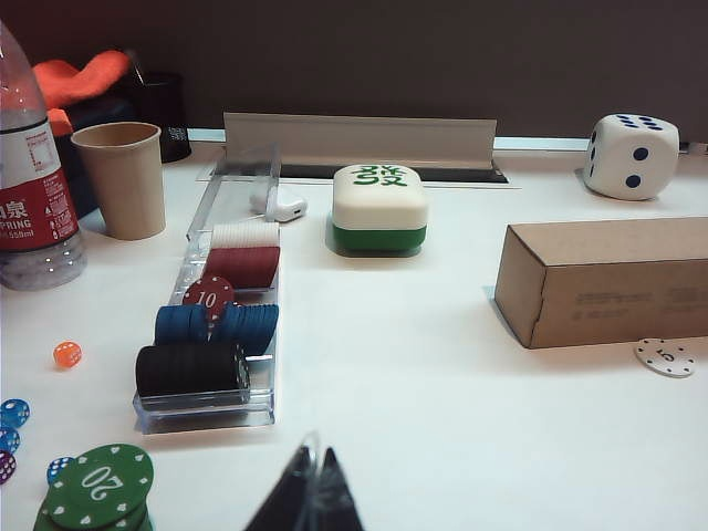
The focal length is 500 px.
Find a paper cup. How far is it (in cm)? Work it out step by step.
Location: (118, 152)
Endpoints: (114, 123), (121, 239)
Size in the image = √((121 − 114)² + (239 − 123)²) = 116 px
True size ≈ 10.9 cm
Distance = focal length × true size / size in the image = 500 × 10.9 / 116 = 47.0 cm
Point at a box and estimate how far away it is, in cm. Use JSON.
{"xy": [583, 282], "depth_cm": 33.4}
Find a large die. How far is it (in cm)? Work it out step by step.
Location: (633, 148)
Endpoints: (621, 198), (642, 115)
Size in the image = √((642 − 621)² + (198 − 115)²) = 86 px
True size ≈ 10.3 cm
Distance = focal length × true size / size in the image = 500 × 10.3 / 86 = 59.9 cm
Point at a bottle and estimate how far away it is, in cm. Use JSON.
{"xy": [42, 254], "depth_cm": 39.3}
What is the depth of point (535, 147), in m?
0.747
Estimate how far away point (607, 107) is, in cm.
71.6
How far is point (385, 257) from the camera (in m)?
0.464
